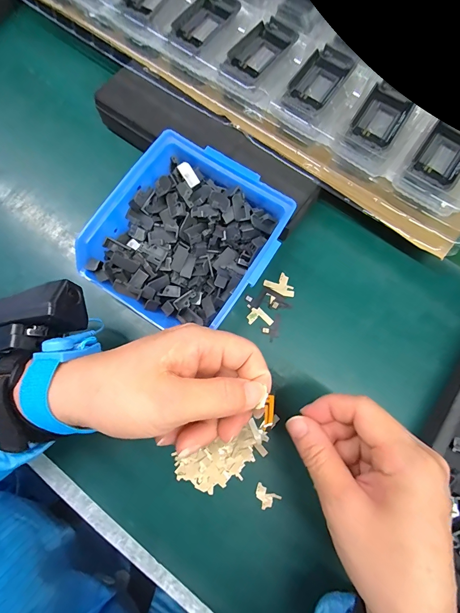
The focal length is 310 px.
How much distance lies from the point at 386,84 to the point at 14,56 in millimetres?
377

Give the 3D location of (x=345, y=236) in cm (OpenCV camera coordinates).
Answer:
(10.7, -6.5, 29.1)

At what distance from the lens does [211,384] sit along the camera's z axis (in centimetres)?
16.4

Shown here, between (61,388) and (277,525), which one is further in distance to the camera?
(277,525)

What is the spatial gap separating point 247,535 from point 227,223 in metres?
0.248

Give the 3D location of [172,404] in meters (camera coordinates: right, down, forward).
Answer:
(-0.028, 0.048, 0.153)

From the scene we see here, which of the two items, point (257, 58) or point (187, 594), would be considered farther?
point (257, 58)

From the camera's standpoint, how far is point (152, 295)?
24.7 cm

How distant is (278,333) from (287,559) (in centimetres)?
17.3

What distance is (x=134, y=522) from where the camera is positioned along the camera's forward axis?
0.246m

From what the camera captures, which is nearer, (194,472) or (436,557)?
(436,557)

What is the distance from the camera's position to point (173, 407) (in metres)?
0.154

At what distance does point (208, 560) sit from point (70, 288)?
0.753ft

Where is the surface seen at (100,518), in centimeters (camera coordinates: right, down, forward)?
(-10.1, 16.6, 24.6)

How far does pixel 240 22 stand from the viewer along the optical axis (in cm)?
28.1

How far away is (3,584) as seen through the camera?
0.181 meters

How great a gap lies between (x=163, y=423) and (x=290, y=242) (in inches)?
8.06

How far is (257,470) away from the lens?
0.837ft

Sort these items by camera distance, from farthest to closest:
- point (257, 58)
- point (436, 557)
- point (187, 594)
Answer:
point (257, 58)
point (187, 594)
point (436, 557)

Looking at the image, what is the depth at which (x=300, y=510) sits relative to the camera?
24.5 centimetres

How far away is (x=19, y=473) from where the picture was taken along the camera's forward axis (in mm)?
316

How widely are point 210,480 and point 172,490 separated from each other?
0.031 meters

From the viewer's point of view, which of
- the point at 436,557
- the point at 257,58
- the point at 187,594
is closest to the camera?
the point at 436,557
